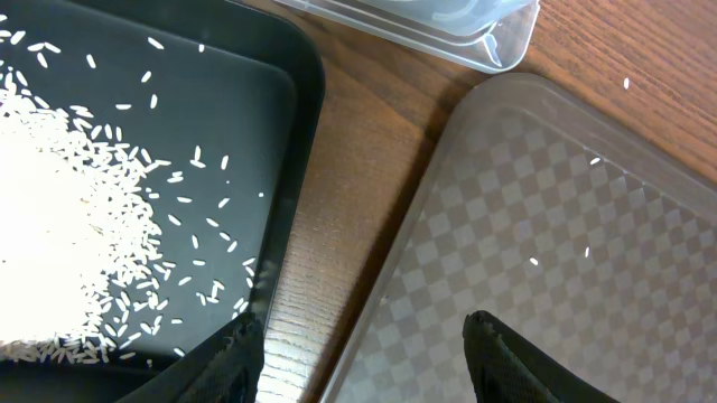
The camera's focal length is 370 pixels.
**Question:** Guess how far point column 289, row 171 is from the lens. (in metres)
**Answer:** 0.185

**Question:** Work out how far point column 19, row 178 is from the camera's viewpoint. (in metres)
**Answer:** 0.163

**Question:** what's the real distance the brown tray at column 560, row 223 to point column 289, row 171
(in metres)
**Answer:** 0.170

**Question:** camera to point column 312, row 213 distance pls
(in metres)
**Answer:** 0.198

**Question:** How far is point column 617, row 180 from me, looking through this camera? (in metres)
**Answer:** 0.235

